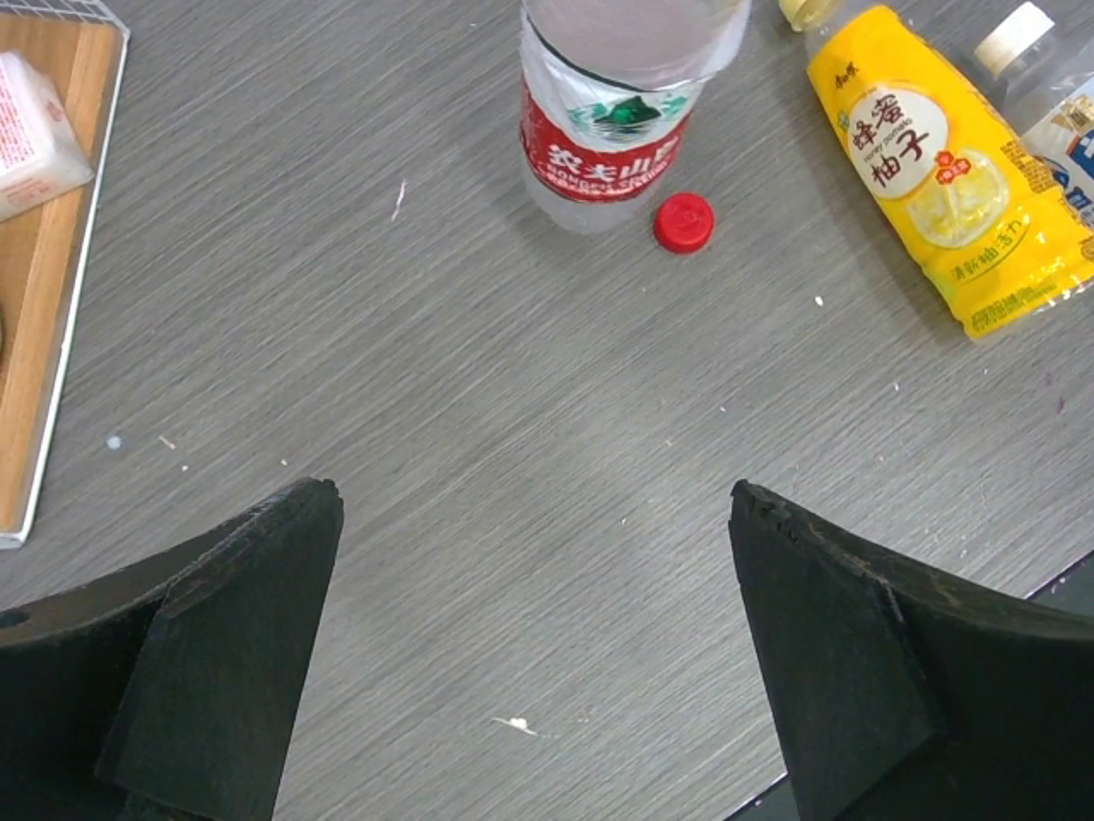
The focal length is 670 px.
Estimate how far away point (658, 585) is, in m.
0.352
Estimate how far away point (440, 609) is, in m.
0.354
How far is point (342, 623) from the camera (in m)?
0.355
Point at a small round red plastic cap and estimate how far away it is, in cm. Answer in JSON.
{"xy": [686, 214], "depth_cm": 35.9}
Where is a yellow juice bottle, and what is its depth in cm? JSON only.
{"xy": [982, 214], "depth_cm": 30.3}
